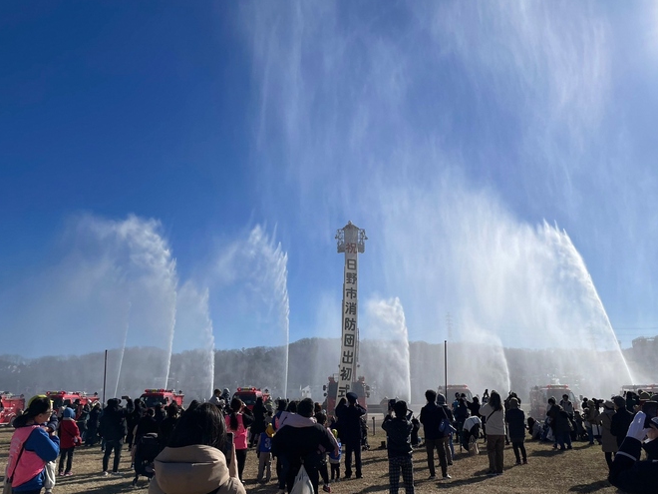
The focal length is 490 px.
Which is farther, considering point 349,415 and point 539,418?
point 539,418

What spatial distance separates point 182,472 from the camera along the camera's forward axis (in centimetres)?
304

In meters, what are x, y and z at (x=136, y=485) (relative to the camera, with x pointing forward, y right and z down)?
(12.64, -4.97, 6.16)

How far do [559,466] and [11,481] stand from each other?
14.5m

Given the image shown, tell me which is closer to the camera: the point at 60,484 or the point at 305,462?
the point at 305,462

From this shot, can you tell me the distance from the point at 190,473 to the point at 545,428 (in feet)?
71.7

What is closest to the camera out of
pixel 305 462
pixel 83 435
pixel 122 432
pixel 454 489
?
pixel 305 462

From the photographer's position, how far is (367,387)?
125 feet

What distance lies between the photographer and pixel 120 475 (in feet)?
47.0

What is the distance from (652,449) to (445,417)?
927cm

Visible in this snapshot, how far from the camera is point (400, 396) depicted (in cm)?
6368

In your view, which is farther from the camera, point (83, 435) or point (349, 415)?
point (83, 435)

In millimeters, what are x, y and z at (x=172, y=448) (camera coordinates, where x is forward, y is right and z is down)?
(3185, -1013, 1312)

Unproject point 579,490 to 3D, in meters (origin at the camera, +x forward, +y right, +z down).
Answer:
(11.45, 5.87, 5.71)

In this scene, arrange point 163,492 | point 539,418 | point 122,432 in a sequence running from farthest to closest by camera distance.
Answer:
point 539,418 → point 122,432 → point 163,492

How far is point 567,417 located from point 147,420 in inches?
596

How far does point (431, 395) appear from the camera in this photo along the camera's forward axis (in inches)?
467

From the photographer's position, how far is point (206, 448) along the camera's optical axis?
10.3 feet

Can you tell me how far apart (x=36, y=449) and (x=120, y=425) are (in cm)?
932

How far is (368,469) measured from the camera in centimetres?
1521

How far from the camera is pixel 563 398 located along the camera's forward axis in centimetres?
2039

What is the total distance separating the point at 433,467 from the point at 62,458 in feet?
35.8

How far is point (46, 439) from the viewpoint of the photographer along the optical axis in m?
5.39
